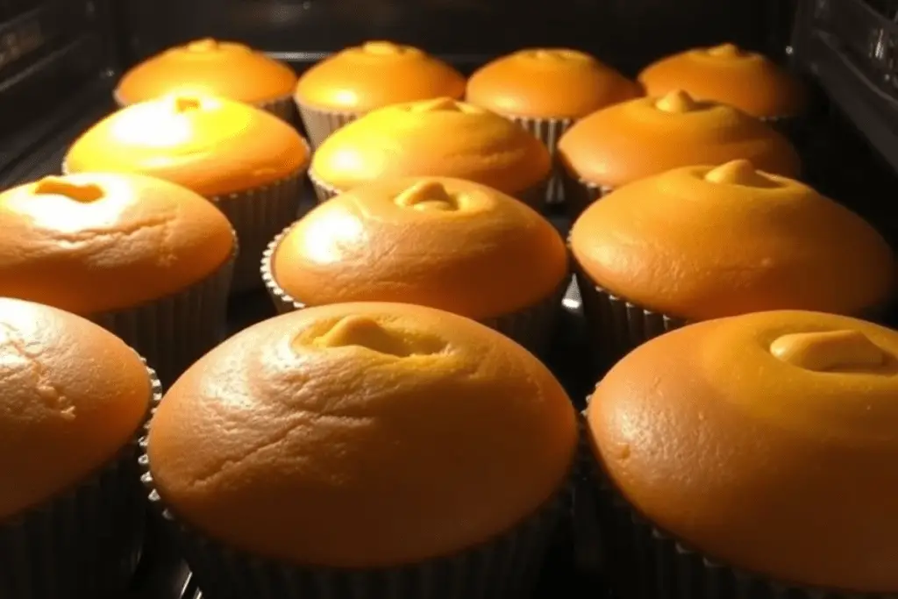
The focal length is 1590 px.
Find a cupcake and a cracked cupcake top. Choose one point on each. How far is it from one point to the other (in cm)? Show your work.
Cupcake: at (426, 255), depth ~ 35.8 cm
Cracked cupcake top: at (360, 437), depth ~ 28.8 cm
Offset across the image ~ 3.6 cm
Depth offset = 35.8 - 28.8 = 7.0 cm
Straight-line distance = sqrt(offset across the image**2 + depth offset**2) = sqrt(3.6**2 + 7.0**2) = 7.9 cm
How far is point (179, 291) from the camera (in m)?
0.368
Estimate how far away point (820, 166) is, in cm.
46.2
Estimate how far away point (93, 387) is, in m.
0.312
